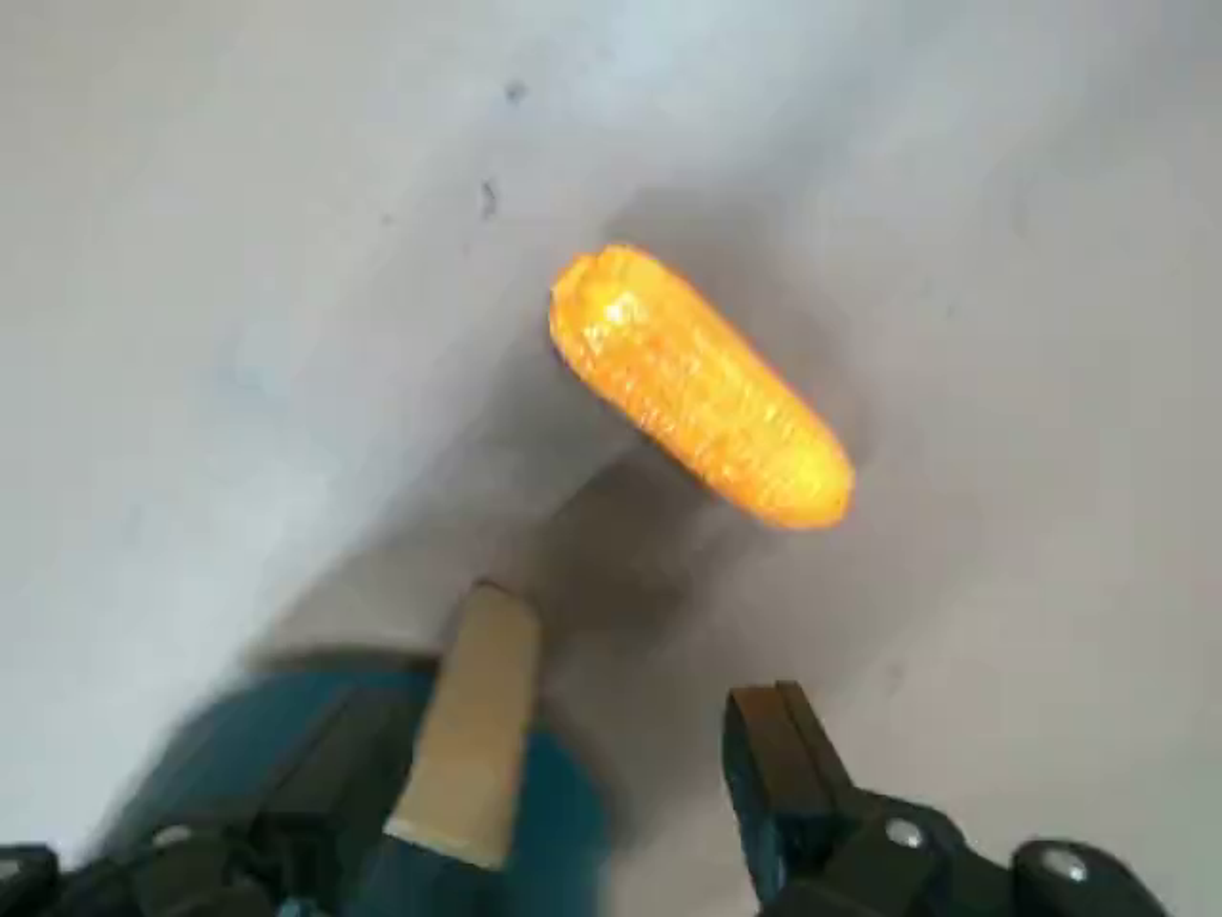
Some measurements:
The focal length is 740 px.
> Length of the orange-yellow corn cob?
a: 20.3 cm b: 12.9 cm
b
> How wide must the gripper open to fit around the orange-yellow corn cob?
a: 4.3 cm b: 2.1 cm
a
